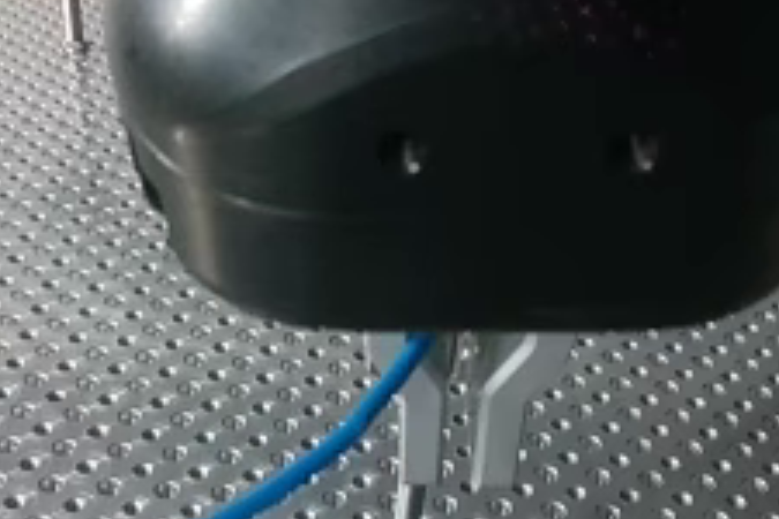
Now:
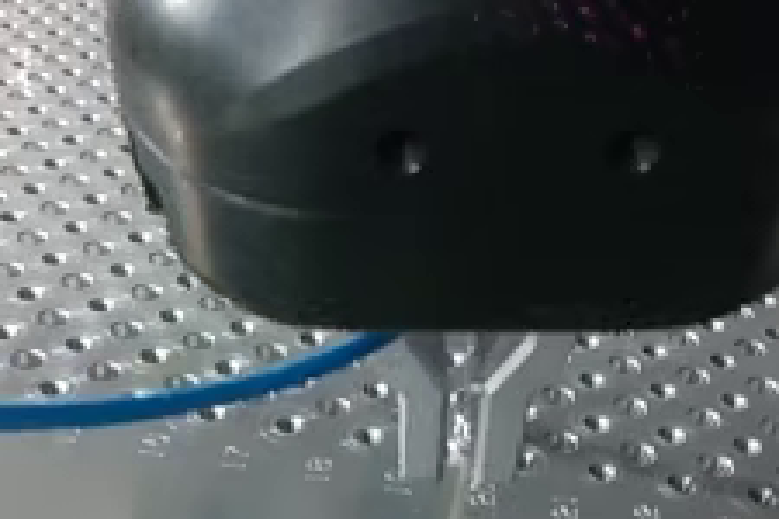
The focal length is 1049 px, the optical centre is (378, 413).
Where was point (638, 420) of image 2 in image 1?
out of view
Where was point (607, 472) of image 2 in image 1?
out of view
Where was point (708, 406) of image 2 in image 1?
out of view
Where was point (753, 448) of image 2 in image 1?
out of view
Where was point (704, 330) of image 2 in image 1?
[571, 499]
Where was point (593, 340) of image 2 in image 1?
out of view
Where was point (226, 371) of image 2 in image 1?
out of view
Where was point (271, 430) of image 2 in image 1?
out of view
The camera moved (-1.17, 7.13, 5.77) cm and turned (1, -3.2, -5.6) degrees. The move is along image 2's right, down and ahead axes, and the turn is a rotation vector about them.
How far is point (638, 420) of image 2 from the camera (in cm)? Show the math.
Match in image 1: out of view, so can't triangulate
Depth ≈ 28.3 cm
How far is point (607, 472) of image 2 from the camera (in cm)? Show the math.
Match in image 1: out of view, so can't triangulate
Depth ≈ 26.6 cm
